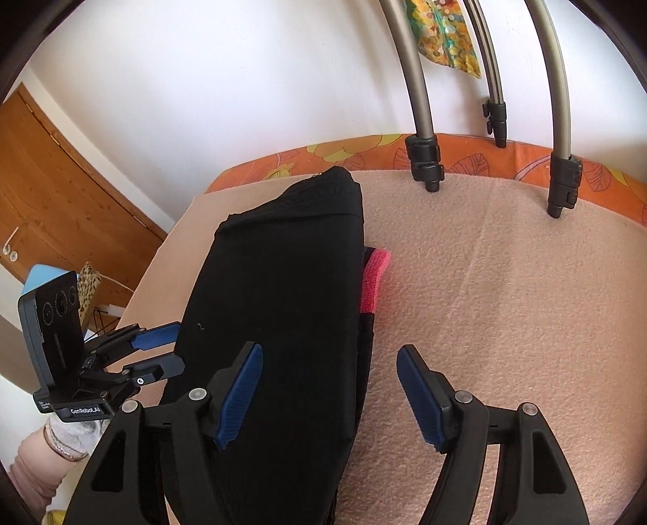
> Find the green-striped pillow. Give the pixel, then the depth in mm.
This image doesn't seem to have a green-striped pillow in it.
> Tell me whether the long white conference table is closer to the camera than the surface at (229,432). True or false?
I can't tell, because I don't see any long white conference table.
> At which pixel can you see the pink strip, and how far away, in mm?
(373,280), 166 mm
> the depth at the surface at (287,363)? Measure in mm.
Approximately 152 mm.
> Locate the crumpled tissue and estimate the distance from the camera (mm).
I don't see the crumpled tissue anywhere in the frame.
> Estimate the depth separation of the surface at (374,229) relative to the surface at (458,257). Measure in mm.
Roughly 47 mm farther from the camera.
